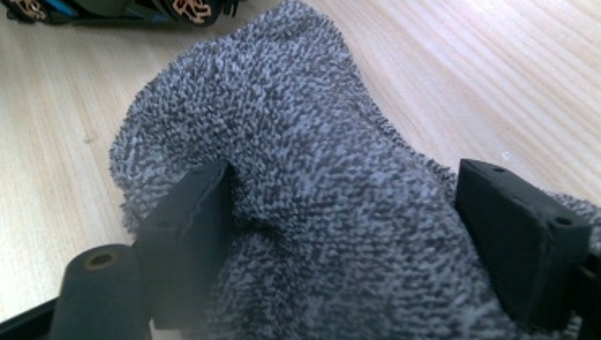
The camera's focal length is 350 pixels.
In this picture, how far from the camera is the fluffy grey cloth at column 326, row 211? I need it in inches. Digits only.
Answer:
3.2
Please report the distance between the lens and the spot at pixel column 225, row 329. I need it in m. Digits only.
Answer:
0.085
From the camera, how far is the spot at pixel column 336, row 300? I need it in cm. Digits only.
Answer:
7.7
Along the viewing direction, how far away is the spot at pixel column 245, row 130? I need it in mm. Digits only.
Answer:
95
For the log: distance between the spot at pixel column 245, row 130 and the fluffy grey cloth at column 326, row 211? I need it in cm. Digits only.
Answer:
3.2
